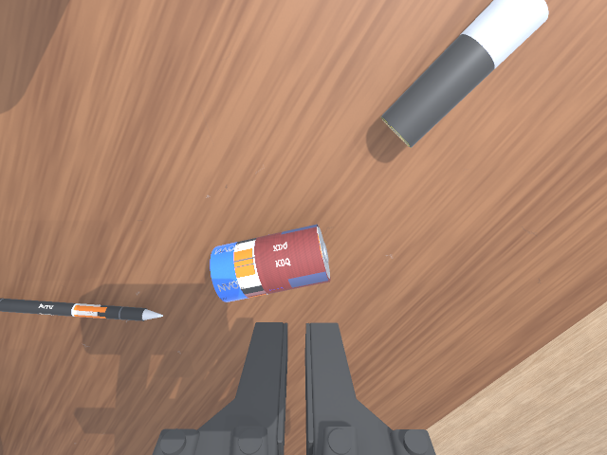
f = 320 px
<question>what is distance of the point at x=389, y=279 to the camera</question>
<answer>Looks like 0.210 meters.</answer>
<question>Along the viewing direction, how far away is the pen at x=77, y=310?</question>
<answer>Maybe 0.216 meters.</answer>
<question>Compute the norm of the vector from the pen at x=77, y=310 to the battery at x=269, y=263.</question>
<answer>roughly 0.146 meters</answer>
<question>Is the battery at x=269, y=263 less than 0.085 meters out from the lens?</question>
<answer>nope</answer>
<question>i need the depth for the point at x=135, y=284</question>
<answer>The camera is 0.215 meters from the point at x=135, y=284.</answer>
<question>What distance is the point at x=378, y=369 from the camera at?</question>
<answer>It's 0.251 meters away.</answer>
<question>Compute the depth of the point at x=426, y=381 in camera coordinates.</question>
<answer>Maybe 0.257 meters.</answer>
